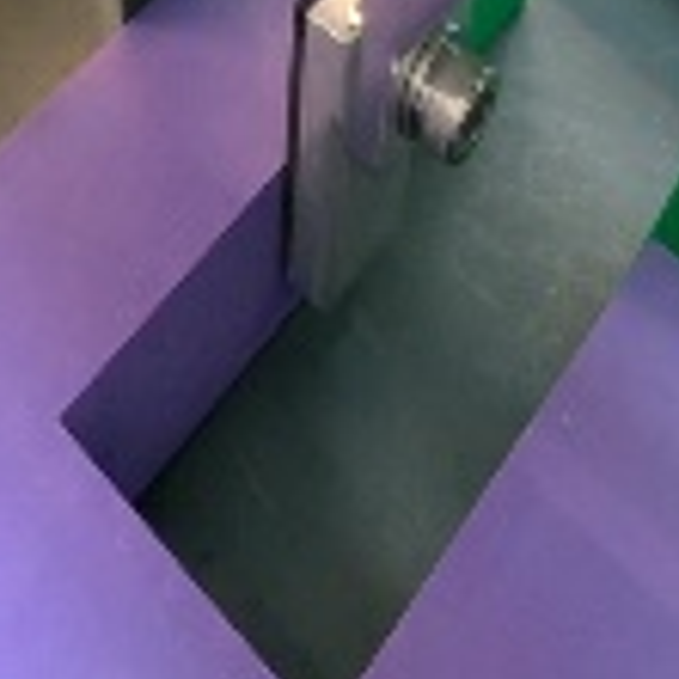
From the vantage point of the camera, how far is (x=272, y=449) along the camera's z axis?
0.145m

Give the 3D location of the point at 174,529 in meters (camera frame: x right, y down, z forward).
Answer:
(-0.024, 0.021, 0.138)

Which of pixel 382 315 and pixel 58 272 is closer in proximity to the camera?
pixel 58 272

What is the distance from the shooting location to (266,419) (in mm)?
147

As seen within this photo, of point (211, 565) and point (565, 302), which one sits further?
point (565, 302)

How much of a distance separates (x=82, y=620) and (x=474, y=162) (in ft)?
0.323

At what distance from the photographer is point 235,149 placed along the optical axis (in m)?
0.138

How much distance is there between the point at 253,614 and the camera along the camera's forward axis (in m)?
0.135

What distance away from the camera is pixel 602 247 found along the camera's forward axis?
0.171 meters

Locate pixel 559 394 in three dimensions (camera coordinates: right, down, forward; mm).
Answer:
(28, 5, 127)

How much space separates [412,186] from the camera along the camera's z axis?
170mm

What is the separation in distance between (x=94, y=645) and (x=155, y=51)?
0.072 meters

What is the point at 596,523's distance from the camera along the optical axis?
0.120 metres

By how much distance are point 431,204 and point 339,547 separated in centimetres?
5.1

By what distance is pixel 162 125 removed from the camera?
0.139m

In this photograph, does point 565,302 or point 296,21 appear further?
point 565,302

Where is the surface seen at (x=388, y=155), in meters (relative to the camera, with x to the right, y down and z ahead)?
(0.006, -0.019, 0.135)

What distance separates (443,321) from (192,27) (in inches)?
2.11

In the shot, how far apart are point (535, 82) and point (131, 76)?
0.079m

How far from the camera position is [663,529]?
0.120 metres
